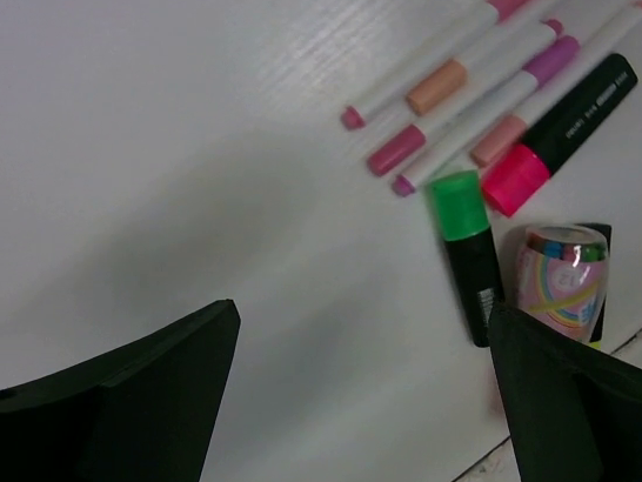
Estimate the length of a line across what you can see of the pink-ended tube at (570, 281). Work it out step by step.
True size ≈ 4.6 cm
Endpoints: (516, 274), (606, 287)
Size in the image = √((606 − 516)² + (287 − 274)²) = 91 px
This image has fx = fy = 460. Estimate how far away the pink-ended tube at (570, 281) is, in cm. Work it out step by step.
Distance from the camera = focal length × true size / size in the image = 460 × 4.6 / 91 = 23.3 cm
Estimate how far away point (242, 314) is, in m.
0.247
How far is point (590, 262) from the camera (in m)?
0.233
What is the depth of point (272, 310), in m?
0.250
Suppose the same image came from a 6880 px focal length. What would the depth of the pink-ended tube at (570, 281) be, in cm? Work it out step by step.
Distance from the camera = focal length × true size / size in the image = 6880 × 4.6 / 91 = 347.8 cm
